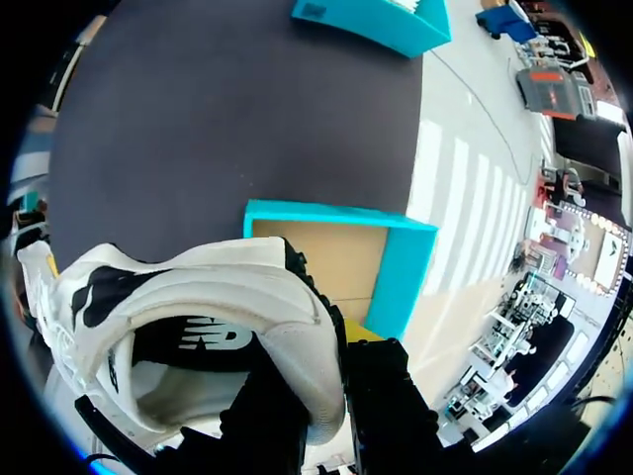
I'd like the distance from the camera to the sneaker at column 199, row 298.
7.0 centimeters, roughly.
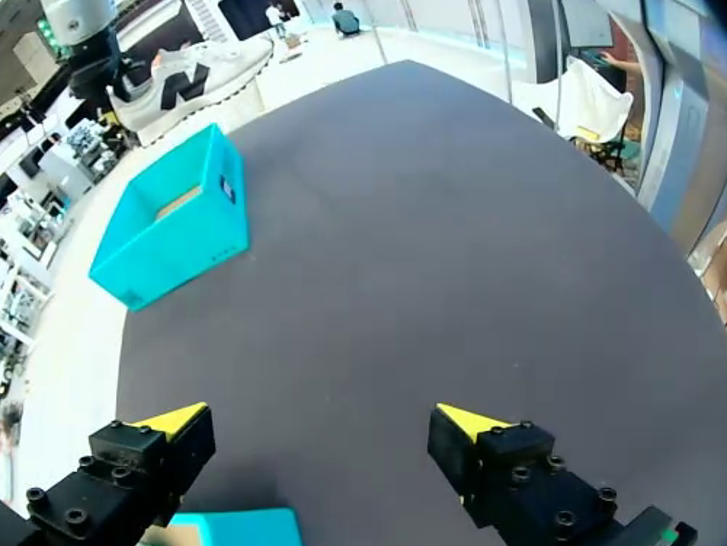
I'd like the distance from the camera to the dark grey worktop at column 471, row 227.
40.9 centimeters, roughly.
